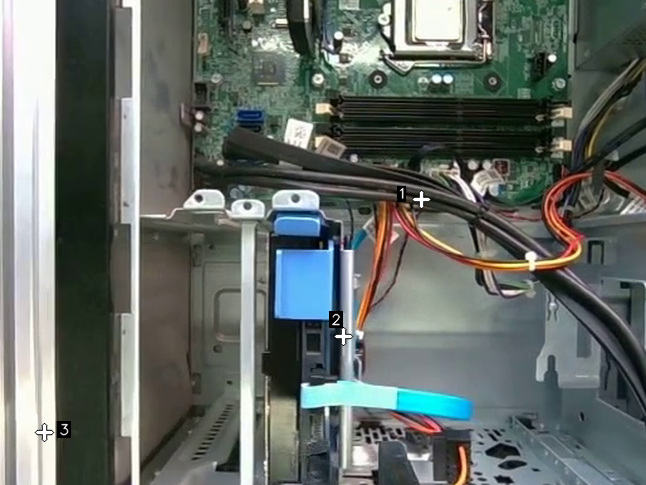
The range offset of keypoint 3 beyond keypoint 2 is 0.148 m.
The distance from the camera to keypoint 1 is 0.265 m.
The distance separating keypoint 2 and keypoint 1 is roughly 0.101 m.
